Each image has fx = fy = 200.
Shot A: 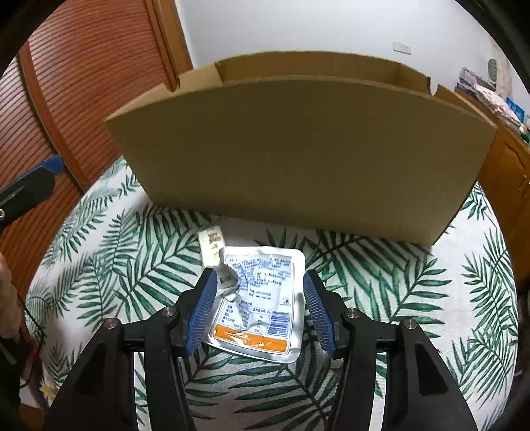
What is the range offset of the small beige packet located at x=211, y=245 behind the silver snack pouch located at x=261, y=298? roughly 1.3 in
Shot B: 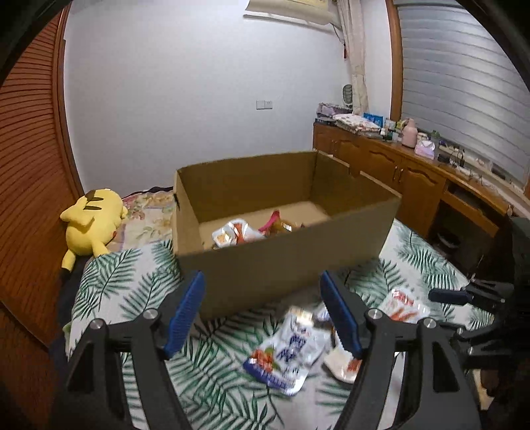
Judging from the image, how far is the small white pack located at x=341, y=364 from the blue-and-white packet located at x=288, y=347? roughly 2.6 in
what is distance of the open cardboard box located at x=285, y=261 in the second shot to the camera roughly 8.4 in
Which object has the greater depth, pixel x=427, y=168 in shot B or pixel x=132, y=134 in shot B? pixel x=132, y=134 in shot B
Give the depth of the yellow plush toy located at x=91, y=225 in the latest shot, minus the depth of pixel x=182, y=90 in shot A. 15.0 in
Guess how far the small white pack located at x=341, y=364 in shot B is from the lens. roughly 6.7 in
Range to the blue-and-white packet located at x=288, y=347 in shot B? roughly 7.3 in
